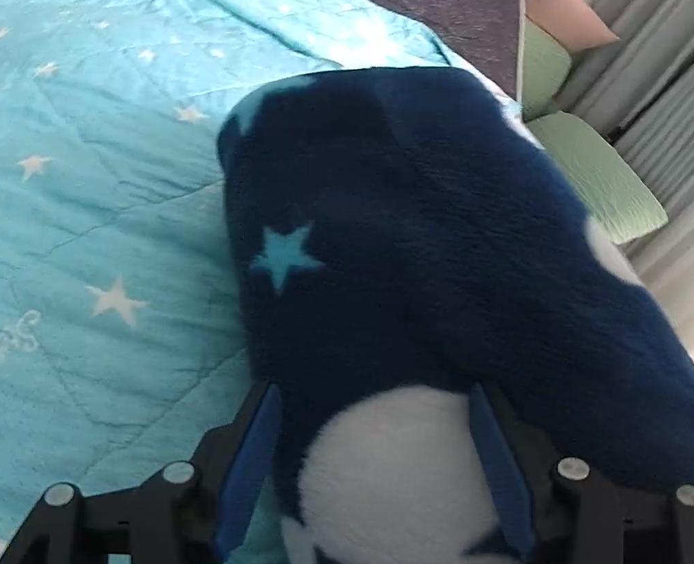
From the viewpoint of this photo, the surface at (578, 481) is 3 inches away.
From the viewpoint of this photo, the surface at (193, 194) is 9 inches away.
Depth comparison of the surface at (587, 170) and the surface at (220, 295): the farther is the surface at (587, 170).
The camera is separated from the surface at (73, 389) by 5 inches.
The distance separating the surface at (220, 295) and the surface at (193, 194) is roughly 3 inches.
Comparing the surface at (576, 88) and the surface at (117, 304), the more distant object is the surface at (576, 88).
